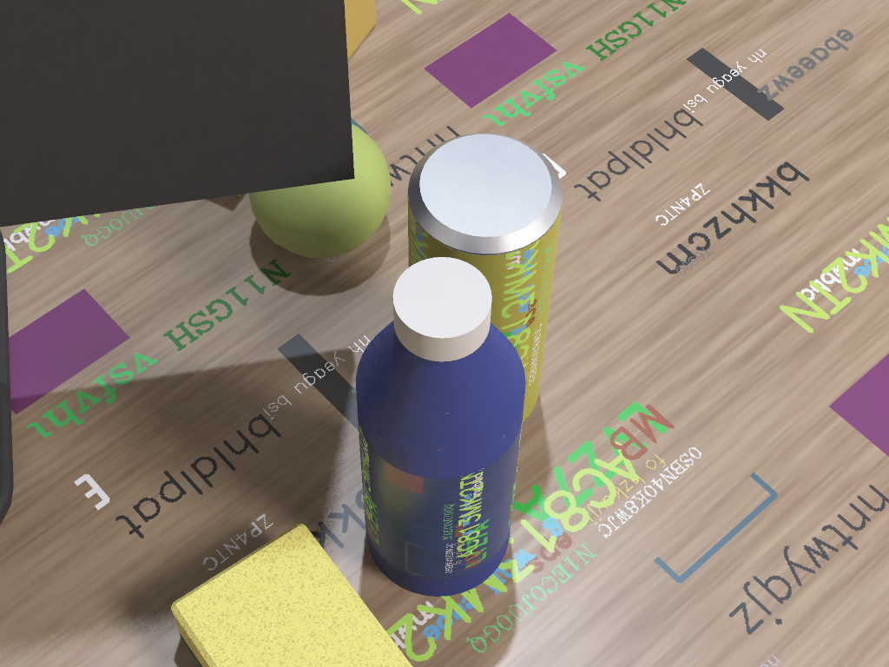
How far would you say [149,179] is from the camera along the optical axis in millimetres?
544

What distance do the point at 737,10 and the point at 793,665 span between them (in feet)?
1.118

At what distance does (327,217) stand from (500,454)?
165 mm

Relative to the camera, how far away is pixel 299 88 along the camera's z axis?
20.47 inches

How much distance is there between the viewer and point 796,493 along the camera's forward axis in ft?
1.970

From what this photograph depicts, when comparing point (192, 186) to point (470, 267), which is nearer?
point (470, 267)

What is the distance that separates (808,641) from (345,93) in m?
0.266

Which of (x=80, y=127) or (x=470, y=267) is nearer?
(x=470, y=267)

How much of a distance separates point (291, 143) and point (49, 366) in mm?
162

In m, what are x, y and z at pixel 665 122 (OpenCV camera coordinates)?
(0.104, -0.099, 0.708)

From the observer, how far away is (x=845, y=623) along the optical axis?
57.0 centimetres

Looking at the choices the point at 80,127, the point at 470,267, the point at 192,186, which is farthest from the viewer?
the point at 192,186

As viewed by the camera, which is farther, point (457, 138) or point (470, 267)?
point (457, 138)

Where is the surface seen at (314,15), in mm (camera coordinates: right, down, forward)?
(-42, -104, 493)

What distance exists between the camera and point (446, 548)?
539 mm

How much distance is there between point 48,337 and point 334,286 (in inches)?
4.84

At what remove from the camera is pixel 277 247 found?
665 mm

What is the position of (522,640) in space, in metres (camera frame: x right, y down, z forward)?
(0.029, 0.115, 0.565)

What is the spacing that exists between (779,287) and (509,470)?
19.7cm

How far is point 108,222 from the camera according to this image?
67.1cm

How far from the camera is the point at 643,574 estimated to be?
0.580 m

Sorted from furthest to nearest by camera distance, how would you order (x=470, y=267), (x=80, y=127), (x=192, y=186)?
(x=192, y=186) → (x=80, y=127) → (x=470, y=267)

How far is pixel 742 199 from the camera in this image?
683 mm
